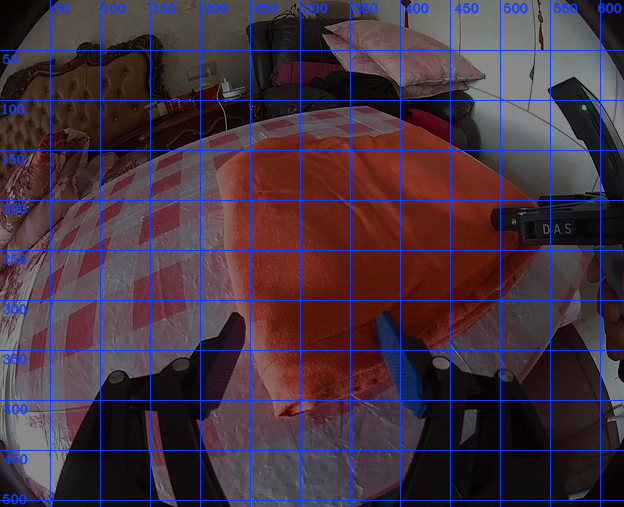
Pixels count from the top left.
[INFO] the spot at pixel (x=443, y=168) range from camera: 23 centimeters
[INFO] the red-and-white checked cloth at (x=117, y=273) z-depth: 21 centimeters
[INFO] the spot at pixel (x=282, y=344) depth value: 12 centimeters
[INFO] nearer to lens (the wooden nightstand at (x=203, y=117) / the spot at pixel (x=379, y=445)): the spot at pixel (x=379, y=445)
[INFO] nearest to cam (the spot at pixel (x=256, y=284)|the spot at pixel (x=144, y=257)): the spot at pixel (x=256, y=284)
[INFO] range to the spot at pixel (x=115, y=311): 17 centimeters
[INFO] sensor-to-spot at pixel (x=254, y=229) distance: 18 centimeters
